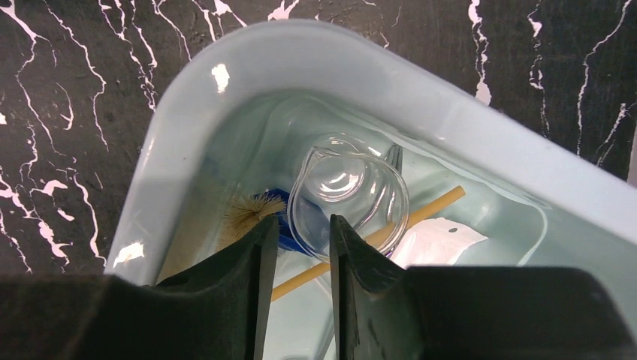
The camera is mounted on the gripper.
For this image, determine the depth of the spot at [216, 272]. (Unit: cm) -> Along the camera's viewing axis, the spot at [216, 272] is 8.1 centimeters out.
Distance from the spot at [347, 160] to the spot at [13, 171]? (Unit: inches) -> A straight line from the spot at [13, 171] to the spot at [347, 160] would be 8.4 inches long.
